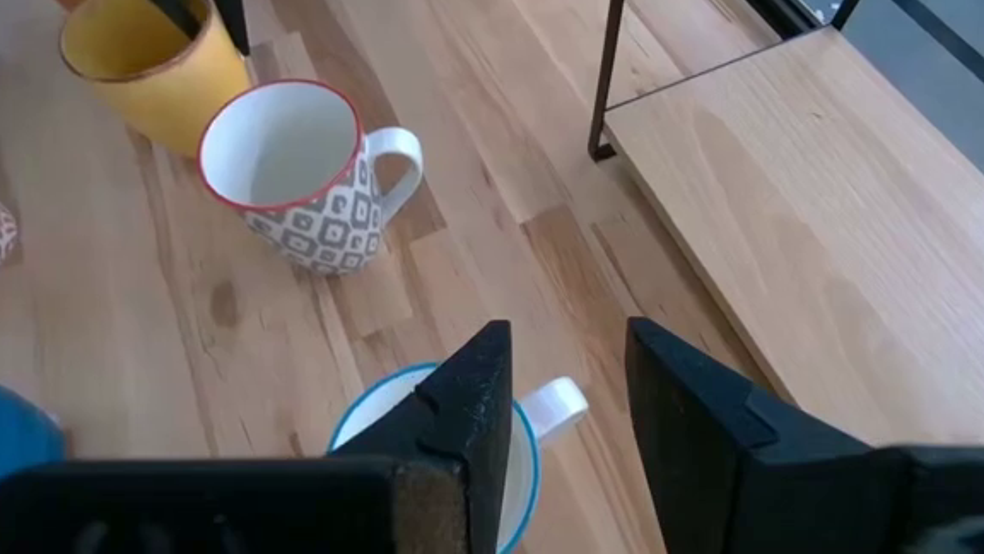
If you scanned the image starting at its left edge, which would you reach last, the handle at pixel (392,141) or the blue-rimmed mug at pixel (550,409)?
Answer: the blue-rimmed mug
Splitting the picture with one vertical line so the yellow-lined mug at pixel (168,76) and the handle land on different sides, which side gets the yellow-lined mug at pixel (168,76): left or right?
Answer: left
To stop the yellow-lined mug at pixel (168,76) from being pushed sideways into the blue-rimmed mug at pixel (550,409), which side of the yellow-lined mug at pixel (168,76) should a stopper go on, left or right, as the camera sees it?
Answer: right
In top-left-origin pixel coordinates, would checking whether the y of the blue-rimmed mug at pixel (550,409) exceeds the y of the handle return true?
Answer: yes
